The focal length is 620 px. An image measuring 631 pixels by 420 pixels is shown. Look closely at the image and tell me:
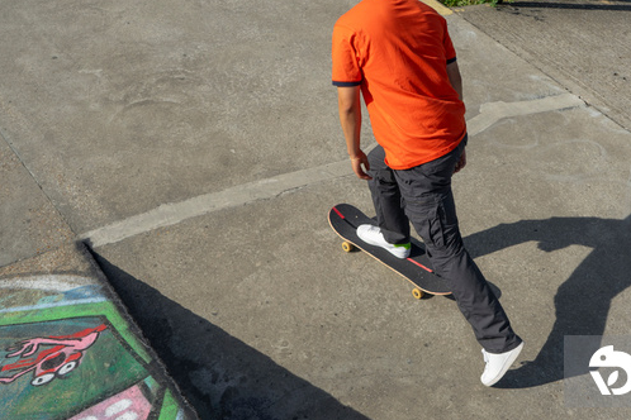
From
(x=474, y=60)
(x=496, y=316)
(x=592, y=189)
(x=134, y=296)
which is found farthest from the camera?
(x=474, y=60)

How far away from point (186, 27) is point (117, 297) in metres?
3.88

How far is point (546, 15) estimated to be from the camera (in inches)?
272

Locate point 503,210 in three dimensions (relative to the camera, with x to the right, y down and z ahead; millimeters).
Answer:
(1352, 5, 4408)

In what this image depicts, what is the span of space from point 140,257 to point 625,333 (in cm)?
303

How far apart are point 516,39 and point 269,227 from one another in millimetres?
3747

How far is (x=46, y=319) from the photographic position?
3.52m

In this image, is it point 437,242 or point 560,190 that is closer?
point 437,242

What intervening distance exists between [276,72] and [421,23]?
3.12 metres

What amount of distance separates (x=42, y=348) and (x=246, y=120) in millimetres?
2603

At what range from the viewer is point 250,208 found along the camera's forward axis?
4481mm

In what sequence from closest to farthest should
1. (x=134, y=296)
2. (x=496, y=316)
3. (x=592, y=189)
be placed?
(x=496, y=316), (x=134, y=296), (x=592, y=189)

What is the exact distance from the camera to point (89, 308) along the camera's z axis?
3.57 meters

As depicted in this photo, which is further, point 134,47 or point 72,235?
point 134,47

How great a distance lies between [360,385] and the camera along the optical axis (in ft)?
11.1

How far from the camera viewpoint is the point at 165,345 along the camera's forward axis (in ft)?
11.8

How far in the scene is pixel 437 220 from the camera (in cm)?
326

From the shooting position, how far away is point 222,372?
345 centimetres

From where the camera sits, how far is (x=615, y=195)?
4.53 meters

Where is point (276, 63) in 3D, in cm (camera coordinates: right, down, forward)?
(-37, -142, 606)

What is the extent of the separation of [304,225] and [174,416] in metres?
1.73

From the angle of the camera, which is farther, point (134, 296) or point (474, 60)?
point (474, 60)

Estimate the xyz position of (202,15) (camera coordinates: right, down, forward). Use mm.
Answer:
(-1236, -2129, 6871)
